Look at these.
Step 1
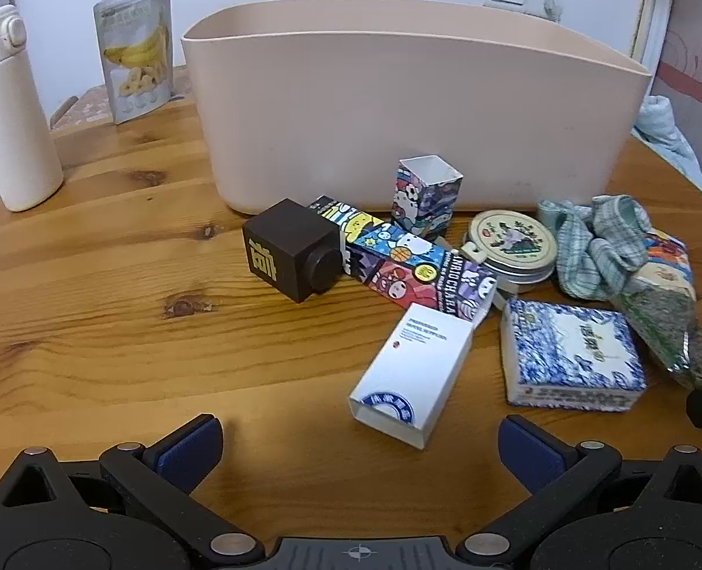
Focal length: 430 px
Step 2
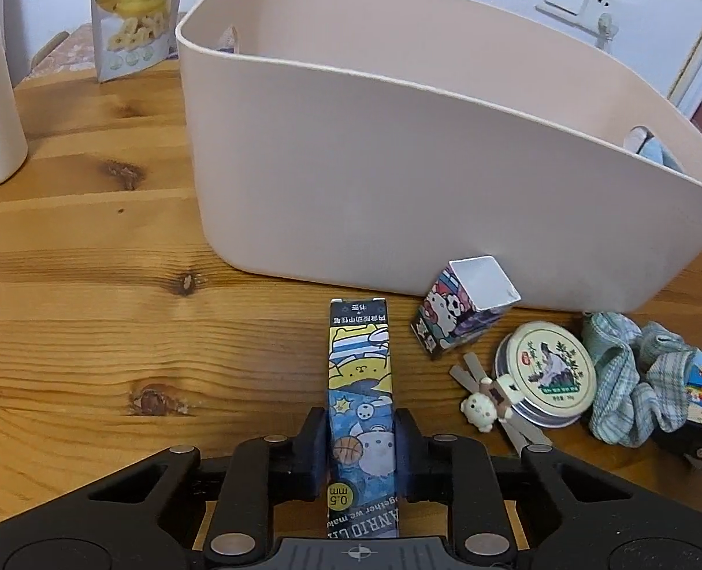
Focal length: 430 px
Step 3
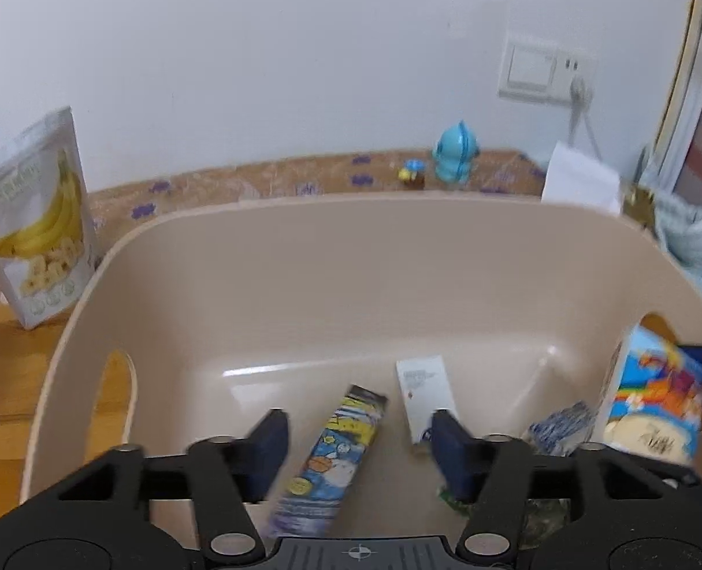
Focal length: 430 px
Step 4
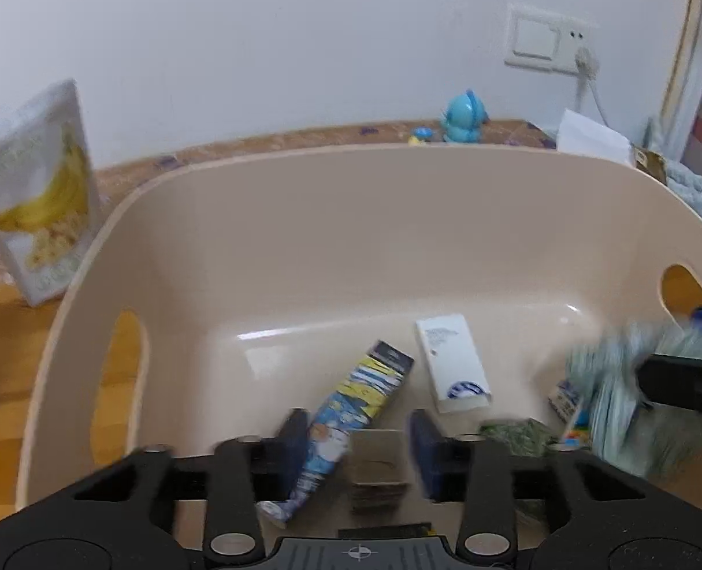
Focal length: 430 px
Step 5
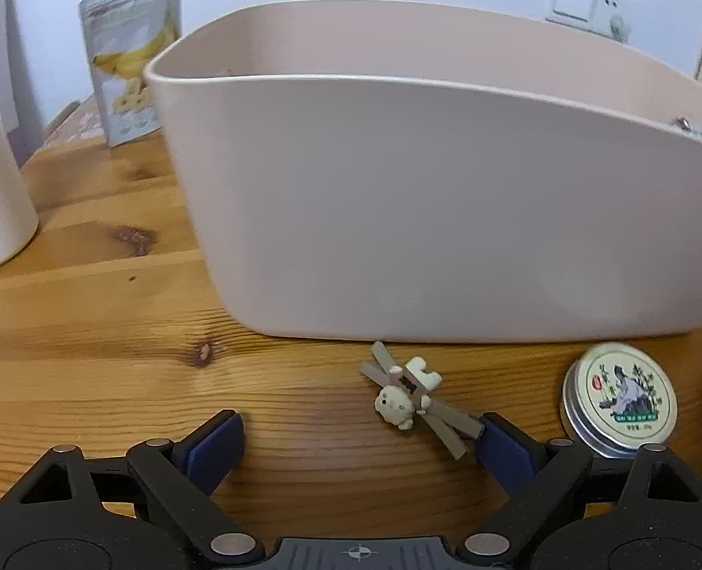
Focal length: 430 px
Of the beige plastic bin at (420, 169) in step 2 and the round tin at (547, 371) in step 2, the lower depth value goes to the beige plastic bin.
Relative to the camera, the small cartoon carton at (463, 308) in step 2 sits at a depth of 6.6 inches.
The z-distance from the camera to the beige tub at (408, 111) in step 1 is 7.9 inches.
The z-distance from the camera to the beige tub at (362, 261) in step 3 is 9.5 inches.
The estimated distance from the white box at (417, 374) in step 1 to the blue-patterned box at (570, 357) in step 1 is 2.7 inches.
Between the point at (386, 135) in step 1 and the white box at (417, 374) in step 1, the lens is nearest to the white box at (417, 374) in step 1.
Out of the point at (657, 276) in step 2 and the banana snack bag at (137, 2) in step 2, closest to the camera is the point at (657, 276) in step 2.
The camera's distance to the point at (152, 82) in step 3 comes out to 16.6 inches.
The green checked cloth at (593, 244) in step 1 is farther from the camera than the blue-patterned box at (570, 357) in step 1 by 1.9 inches.
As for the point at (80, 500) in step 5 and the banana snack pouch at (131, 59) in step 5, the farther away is the banana snack pouch at (131, 59) in step 5.
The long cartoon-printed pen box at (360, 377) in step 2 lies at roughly 5.5 inches from the camera.
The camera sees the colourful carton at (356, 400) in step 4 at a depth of 8.2 inches.
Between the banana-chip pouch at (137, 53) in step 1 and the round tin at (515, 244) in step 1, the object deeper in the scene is the banana-chip pouch.
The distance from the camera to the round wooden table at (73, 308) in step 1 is 8.3 inches.
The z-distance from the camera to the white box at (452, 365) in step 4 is 9.3 inches.
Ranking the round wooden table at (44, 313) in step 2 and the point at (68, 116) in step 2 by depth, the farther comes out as the point at (68, 116) in step 2.
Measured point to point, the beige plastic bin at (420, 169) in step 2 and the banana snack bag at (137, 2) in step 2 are 13.7 inches apart.
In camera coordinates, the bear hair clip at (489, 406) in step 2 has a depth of 7.0 inches.
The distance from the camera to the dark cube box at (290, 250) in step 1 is 7.8 inches.
